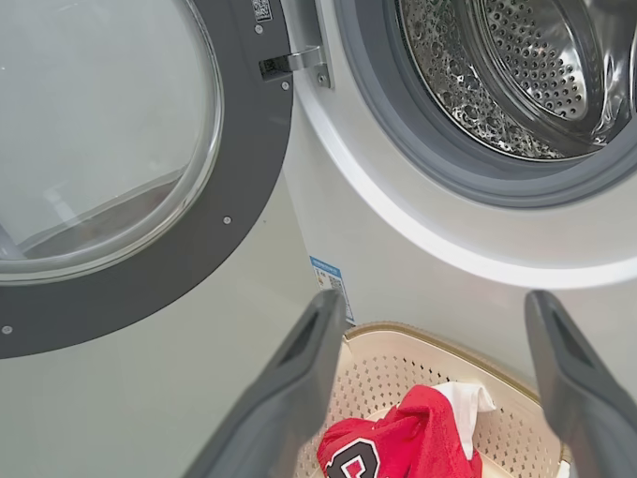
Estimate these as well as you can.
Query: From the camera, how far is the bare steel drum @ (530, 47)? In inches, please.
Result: 27.5 inches.
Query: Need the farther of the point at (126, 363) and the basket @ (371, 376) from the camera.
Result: The point at (126, 363).
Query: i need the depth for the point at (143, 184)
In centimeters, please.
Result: 42.7 centimeters.
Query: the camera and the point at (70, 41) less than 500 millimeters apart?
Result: Yep.
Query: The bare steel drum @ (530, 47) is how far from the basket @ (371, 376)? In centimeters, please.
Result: 55.8 centimeters.
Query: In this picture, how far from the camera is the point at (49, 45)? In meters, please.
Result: 0.383 meters.
